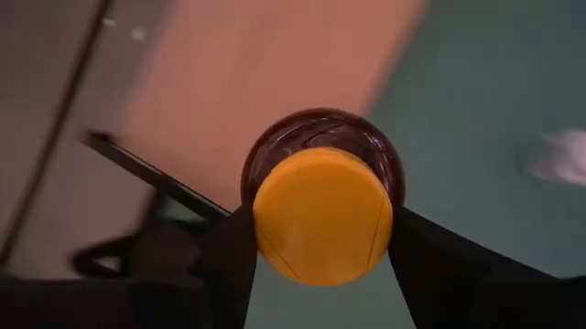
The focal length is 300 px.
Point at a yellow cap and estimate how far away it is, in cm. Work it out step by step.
Position in the image: (322, 208)
Endpoints: (322, 147), (322, 284)
Size in the image = 284 - 147 = 137 px
Real size: about 4.5 cm
Depth = focal length * real size / size in the image = 300 * 4.5 / 137 = 9.9 cm
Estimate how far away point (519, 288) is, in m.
0.050
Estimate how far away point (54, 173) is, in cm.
127.1
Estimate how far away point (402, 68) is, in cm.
37.0
